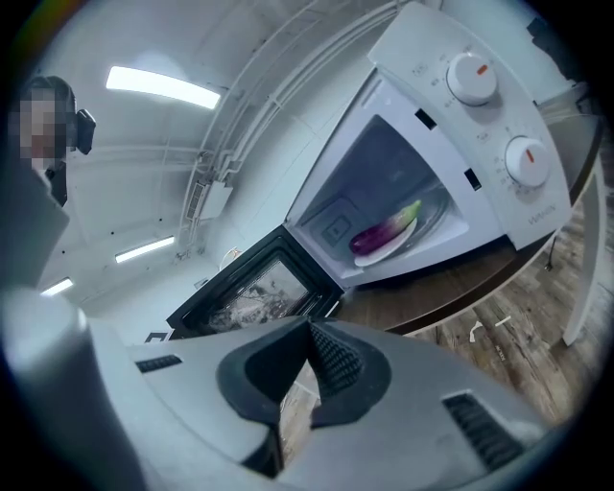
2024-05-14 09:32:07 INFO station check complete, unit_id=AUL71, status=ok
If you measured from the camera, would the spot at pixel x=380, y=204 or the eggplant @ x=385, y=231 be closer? The eggplant @ x=385, y=231 is nearer.
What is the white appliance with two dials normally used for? Heating food
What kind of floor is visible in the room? The floor has a wood-plank look.
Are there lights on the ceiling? Yes, there are bright lights on the ceiling.
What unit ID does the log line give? AUL71
